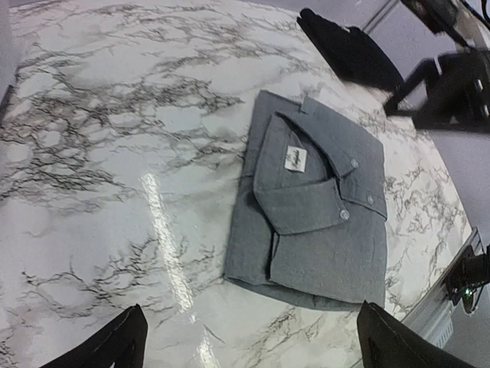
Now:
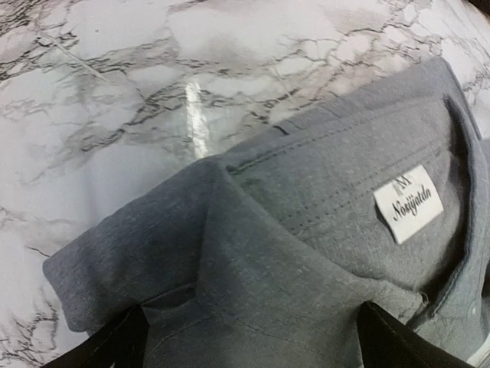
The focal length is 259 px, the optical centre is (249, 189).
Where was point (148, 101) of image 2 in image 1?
[200, 151]
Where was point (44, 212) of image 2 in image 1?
[158, 190]
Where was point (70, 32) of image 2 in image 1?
[159, 120]
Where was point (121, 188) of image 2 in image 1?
[193, 180]
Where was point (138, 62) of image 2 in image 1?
[193, 136]
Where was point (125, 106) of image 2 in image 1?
[191, 152]
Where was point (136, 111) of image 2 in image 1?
[196, 154]
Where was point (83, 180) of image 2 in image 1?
[177, 177]
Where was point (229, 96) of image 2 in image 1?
[229, 149]
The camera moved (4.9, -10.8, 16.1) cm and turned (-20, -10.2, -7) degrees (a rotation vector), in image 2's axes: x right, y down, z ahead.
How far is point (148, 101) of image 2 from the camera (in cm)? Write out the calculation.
In image 1: (200, 151)
Lens distortion: too large to triangulate
Depth ≈ 10.2 cm
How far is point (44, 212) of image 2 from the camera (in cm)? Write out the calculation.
In image 1: (158, 190)
Lens distortion: too large to triangulate
Depth ≈ 9.0 cm
